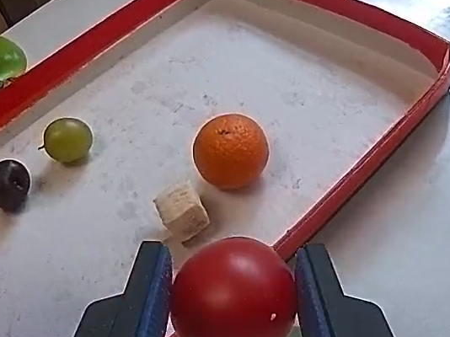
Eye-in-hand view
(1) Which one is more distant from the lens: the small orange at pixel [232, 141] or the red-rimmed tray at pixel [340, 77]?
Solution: the red-rimmed tray
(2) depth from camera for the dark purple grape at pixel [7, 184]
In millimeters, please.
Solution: 265 millimeters
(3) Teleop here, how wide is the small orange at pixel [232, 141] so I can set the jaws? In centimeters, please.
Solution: 4 centimeters
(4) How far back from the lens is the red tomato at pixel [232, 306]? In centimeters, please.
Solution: 11 centimeters
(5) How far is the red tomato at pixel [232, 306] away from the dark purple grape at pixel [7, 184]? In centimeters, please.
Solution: 20 centimeters
